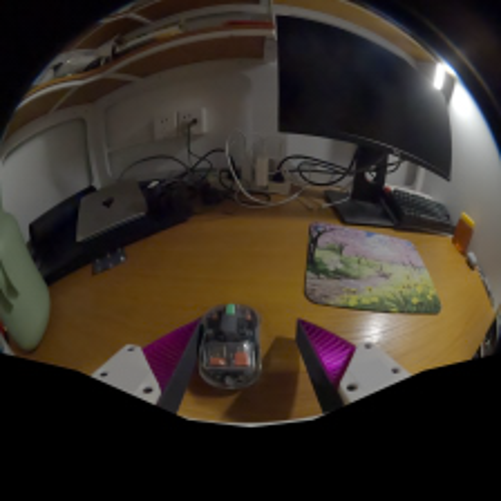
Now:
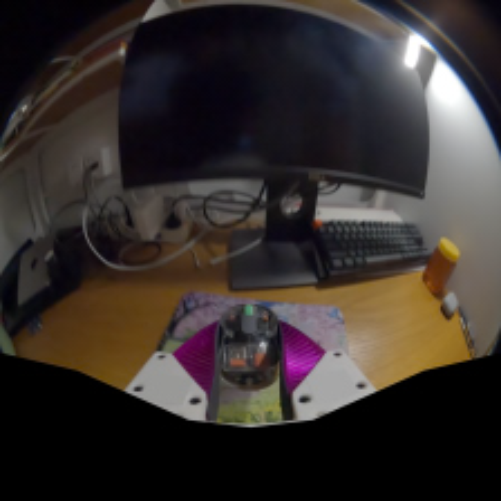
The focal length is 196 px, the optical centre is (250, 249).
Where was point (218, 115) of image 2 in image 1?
[350, 104]
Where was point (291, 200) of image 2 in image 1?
[371, 171]
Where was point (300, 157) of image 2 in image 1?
[390, 140]
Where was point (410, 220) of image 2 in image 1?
[440, 201]
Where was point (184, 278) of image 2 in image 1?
[304, 214]
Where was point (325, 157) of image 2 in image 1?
[400, 143]
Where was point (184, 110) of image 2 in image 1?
[331, 95]
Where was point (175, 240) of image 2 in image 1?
[281, 192]
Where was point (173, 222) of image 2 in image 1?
[279, 178]
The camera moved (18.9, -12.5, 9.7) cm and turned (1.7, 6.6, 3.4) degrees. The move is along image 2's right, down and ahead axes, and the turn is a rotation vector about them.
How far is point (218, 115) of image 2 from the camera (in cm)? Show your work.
Match in image 1: (350, 104)
Lens distortion: too large to triangulate
Depth ≈ 19.6 cm
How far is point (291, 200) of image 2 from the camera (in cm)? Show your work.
Match in image 1: (371, 171)
Lens distortion: too large to triangulate
Depth ≈ 39.0 cm
